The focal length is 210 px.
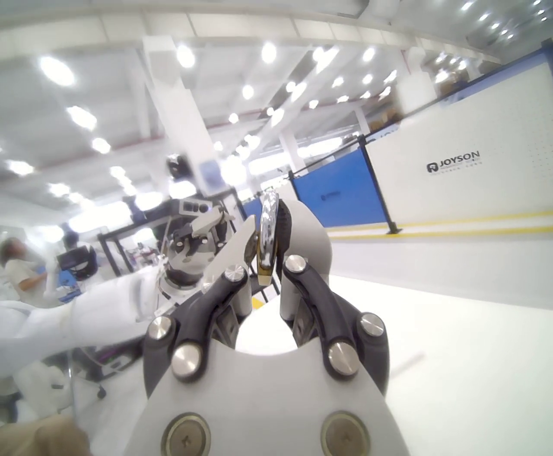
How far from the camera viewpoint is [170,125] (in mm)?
2703

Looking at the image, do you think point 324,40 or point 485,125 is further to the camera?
point 324,40

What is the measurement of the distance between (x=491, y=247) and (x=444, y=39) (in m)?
7.762

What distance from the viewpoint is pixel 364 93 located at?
6.335 metres

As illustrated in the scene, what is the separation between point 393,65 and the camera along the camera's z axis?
5.527 m

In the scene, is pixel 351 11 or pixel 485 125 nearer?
pixel 485 125

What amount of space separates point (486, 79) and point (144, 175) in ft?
21.034

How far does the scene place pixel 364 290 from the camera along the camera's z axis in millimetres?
544

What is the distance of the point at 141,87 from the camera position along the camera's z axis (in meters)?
3.401

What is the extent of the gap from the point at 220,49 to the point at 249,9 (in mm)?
740

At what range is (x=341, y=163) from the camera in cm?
271.9

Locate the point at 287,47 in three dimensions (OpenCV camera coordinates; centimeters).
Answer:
(35.0, -336.2, 388.4)

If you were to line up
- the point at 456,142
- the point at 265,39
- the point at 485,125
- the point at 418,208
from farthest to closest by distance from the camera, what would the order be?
the point at 265,39, the point at 418,208, the point at 456,142, the point at 485,125

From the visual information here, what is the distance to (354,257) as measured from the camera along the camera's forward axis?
2.270m

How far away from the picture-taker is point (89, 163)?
4.342 m

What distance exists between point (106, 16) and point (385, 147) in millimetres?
3631

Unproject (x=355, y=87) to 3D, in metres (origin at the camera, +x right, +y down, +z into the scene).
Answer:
(2.546, -3.978, 5.997)

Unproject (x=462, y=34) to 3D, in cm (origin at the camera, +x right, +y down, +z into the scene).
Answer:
(577.6, -555.5, 540.2)

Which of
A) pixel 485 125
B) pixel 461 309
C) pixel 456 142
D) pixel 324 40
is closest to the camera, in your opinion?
pixel 461 309

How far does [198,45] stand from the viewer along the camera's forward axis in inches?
121.84

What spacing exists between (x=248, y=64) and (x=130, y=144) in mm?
3081

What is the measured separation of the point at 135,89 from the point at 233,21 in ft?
6.386

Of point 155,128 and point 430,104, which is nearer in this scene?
point 430,104
